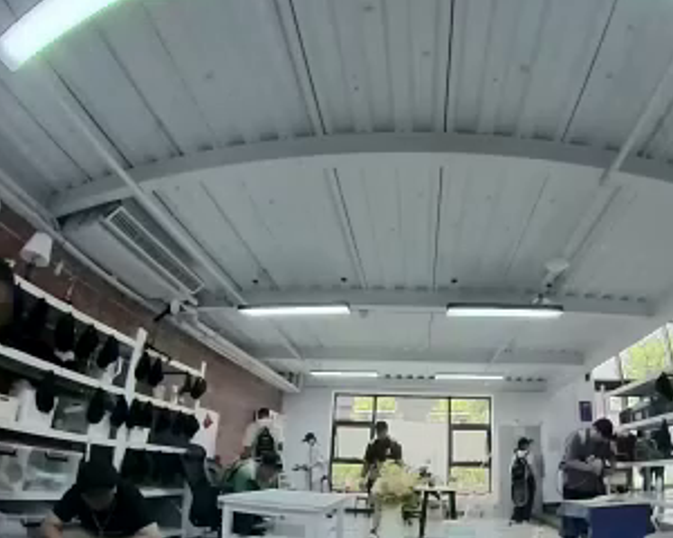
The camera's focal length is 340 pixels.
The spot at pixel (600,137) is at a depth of 1.78 metres.
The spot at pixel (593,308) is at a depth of 3.20 metres.
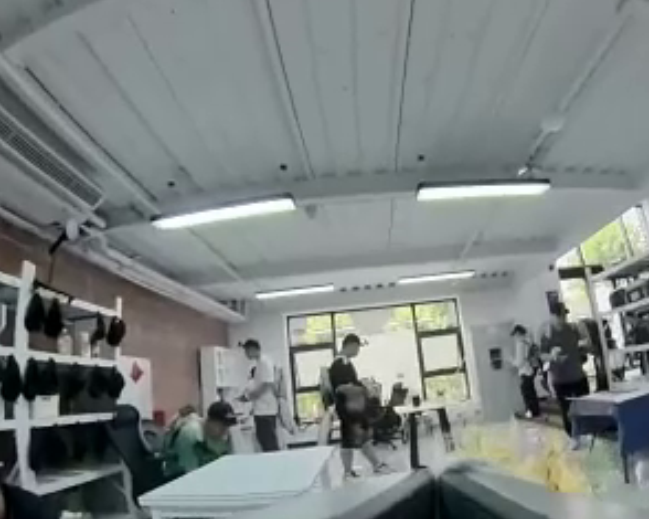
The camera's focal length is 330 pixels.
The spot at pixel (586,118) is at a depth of 2.13 metres.
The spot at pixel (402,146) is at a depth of 2.73 metres.
